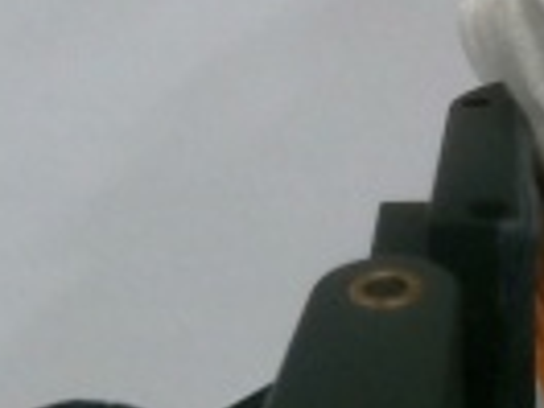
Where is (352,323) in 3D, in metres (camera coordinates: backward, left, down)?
(-0.071, -0.006, 0.009)

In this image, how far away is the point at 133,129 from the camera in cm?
15.1

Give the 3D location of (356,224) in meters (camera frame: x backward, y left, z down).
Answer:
(-0.142, -0.014, 0.003)

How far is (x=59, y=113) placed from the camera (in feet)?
0.498

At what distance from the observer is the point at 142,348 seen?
13.4 cm

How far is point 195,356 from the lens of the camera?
13.3 centimetres

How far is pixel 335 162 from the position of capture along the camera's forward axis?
14.8cm

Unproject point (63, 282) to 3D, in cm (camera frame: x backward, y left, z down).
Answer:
(-13.9, 2.8, 1.1)

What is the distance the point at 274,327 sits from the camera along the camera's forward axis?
0.135 meters

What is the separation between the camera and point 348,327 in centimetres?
7.1

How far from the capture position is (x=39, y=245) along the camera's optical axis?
0.142 metres

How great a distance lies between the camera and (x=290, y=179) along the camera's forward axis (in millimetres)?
146

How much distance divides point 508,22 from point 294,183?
63 millimetres
